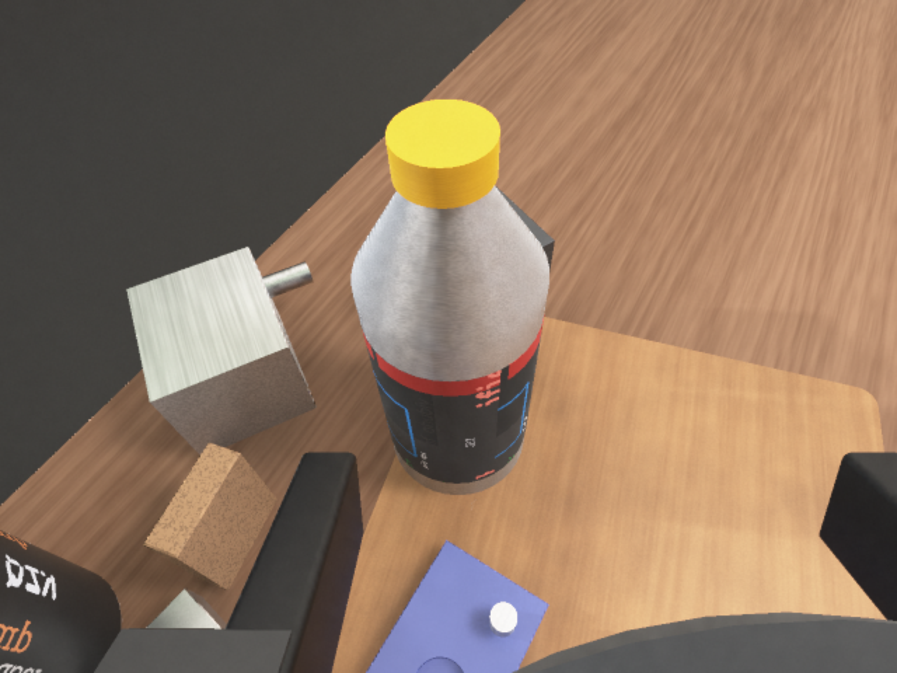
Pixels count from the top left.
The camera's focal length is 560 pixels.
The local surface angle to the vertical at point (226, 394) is 0 deg.
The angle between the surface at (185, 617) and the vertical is 90 deg.
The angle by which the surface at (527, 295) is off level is 59 deg.
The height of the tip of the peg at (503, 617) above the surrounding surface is 0.012m.
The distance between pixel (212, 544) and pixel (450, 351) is 0.135m.
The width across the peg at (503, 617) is 0.011m.
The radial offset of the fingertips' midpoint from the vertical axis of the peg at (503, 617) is 0.010m.
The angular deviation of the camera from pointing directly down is 36 deg.
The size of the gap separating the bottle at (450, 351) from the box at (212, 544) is 0.060m.
